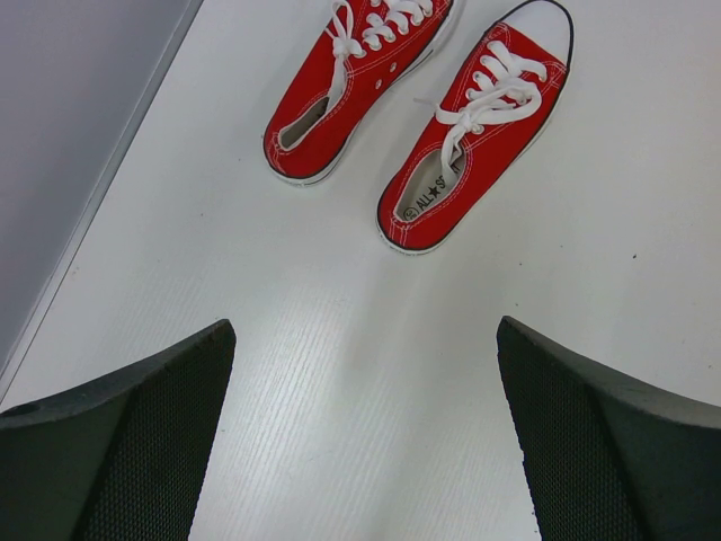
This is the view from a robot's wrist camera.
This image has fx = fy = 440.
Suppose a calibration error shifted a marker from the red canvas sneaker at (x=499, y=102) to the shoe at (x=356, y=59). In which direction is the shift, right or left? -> left
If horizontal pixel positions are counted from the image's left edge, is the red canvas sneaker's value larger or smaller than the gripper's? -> larger
